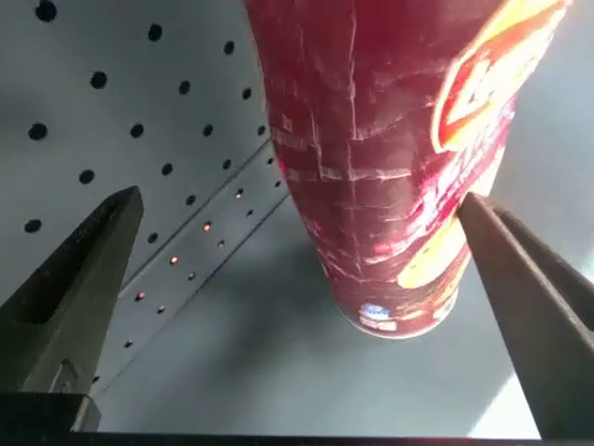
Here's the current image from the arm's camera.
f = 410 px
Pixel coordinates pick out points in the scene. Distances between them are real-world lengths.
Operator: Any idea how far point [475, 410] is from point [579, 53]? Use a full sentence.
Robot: The distance of point [475, 410] from point [579, 53] is about 24.5 cm.
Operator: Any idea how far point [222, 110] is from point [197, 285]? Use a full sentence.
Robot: The distance of point [222, 110] from point [197, 285] is about 10.5 cm.
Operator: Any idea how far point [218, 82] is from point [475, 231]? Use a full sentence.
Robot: The distance of point [218, 82] from point [475, 231] is about 12.0 cm.
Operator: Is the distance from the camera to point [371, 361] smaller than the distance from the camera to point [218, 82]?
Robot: Nope.
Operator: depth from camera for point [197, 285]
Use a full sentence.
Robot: By my estimate, point [197, 285] is 23.5 cm from the camera.
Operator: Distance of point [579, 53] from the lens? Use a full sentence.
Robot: Point [579, 53] appears at a camera distance of 28.4 cm.
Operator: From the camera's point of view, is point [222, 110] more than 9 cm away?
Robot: Yep.
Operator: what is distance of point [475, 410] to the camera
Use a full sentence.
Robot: The image puts point [475, 410] at a depth of 19.0 cm.
